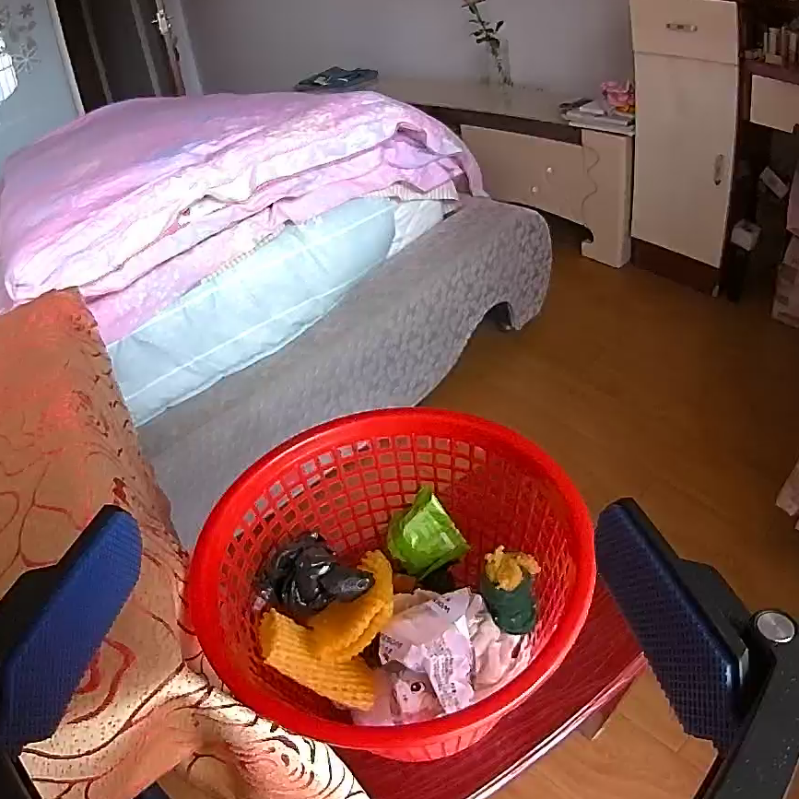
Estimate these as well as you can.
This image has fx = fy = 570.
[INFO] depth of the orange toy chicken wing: Orange toy chicken wing not found
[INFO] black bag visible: Yes
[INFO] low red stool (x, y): <522, 744>
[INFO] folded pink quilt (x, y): <227, 181>
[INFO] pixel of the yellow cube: No yellow cube in view
